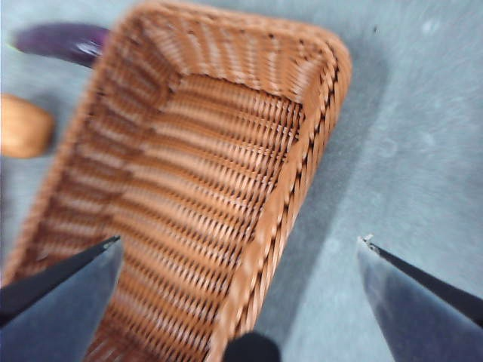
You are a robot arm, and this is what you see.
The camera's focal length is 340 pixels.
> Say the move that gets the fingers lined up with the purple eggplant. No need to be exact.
left by 168mm, up by 78mm
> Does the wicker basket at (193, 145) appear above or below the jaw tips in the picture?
above
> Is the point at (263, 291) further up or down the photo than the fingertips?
down
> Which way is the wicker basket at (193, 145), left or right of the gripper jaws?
left
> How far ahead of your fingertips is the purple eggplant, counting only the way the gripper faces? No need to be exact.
~238mm
